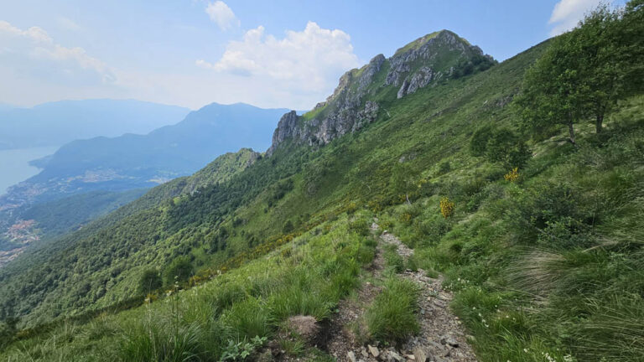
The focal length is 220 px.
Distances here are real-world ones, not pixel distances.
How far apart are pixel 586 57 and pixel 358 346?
18.3 metres

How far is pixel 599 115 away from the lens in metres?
11.9

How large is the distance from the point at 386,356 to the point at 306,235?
717 inches

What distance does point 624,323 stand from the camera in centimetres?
242

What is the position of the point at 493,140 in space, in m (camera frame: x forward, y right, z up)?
(16.78, 13.15, 3.12)

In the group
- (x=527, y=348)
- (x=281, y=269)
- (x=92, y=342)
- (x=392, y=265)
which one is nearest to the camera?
(x=527, y=348)

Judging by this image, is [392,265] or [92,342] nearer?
[92,342]

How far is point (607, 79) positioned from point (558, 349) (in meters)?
15.9

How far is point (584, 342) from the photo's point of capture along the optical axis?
8.50 feet

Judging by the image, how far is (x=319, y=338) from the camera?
317 cm

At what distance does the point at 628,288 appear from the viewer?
2865 mm

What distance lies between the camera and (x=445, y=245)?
757 centimetres

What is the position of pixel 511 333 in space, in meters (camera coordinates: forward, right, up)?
(3.14, 2.73, -2.18)

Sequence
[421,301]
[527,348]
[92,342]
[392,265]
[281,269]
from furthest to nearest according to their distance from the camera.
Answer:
[392,265], [281,269], [421,301], [92,342], [527,348]

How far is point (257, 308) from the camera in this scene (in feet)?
11.0

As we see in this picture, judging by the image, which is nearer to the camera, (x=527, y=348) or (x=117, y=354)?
(x=117, y=354)

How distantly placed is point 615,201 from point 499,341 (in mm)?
4636

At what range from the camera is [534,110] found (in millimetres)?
14305

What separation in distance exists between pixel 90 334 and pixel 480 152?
3096 cm

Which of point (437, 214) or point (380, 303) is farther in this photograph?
point (437, 214)

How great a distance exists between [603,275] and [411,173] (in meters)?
20.2

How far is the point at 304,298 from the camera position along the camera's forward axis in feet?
11.9

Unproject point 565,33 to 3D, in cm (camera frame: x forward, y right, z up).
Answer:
(1278, 1423, 859)
